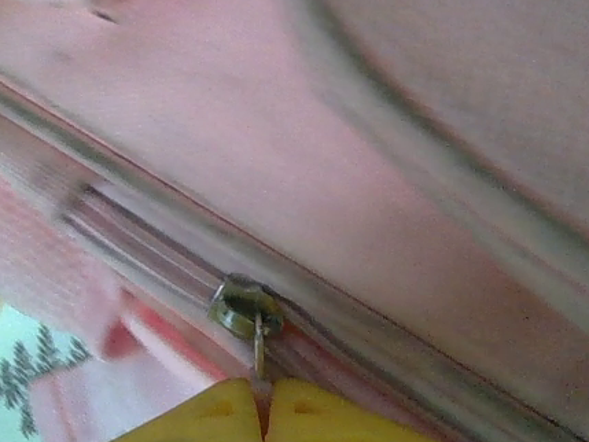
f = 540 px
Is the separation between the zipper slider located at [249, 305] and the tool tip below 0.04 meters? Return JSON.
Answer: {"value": true}
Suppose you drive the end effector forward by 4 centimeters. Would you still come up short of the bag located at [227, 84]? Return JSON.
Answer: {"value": false}
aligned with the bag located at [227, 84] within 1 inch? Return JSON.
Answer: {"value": false}
